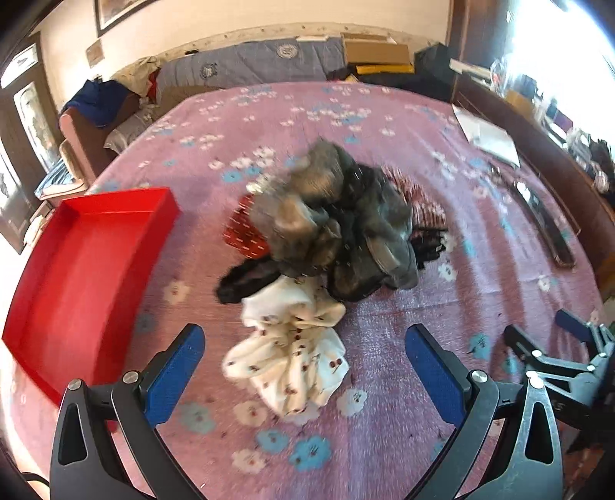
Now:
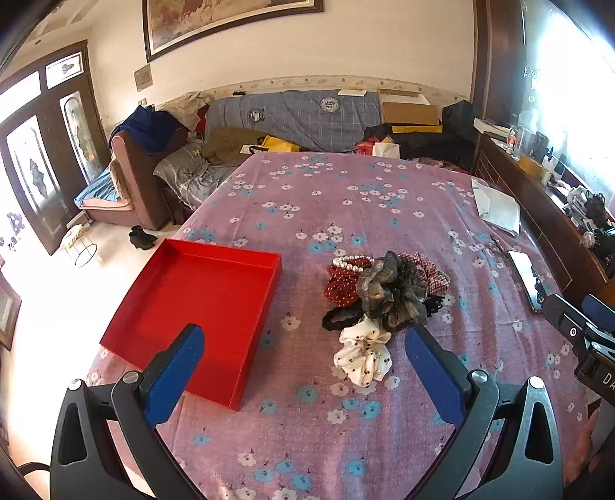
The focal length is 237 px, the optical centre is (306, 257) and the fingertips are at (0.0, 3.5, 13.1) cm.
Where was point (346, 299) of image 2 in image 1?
[257, 243]
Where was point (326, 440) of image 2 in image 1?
[235, 497]
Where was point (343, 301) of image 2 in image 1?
[253, 248]
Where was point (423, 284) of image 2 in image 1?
[402, 203]
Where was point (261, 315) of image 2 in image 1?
[124, 280]
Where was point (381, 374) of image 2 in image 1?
[324, 392]
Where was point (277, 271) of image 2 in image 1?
[163, 212]
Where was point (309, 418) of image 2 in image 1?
[205, 459]
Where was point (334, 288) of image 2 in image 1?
[237, 226]
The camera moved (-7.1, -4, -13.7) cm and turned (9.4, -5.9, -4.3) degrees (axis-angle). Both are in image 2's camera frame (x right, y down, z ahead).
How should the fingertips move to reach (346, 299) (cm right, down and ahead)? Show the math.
In image 1: (257, 243)
Lens distortion: small
With the camera's turn undone = (257, 243) rotated by (-9.4, 5.9, 4.3) degrees = (282, 279)
Disparity in x = 282 - 346 = -64 px
Pixels from centre = 282 - 306 = -24 px
Depth = (focal length * move right - pixels from centre * move ahead) / disparity = (237 * (-7.1) - (-24) * (-13.7)) / (-64) = (-1682.7 - 328.8) / (-64) = -2011.5 / (-64) = 31.4 cm
Right of the camera: about 5.5 cm
Down from the camera: about 5.7 cm
Offset = (right, down, depth) - fingertips = (5.5, 5.7, 31.4) - (0.0, 3.5, 13.1) = (5.5, 2.2, 18.3) cm
Is that point where the fingertips would close? no
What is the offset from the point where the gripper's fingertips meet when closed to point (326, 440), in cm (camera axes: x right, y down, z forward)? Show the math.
In image 1: (235, 497)
Lens distortion: too large to triangulate
Depth by eye: about 20.2 cm
Right of the camera: about 2.2 cm
Down from the camera: about 20.1 cm
Offset = (right, down, depth) - fingertips = (2.2, 20.1, 20.2) - (0.0, 3.5, 13.1) = (2.2, 16.6, 7.1) cm
Is that point where the fingertips would close? no
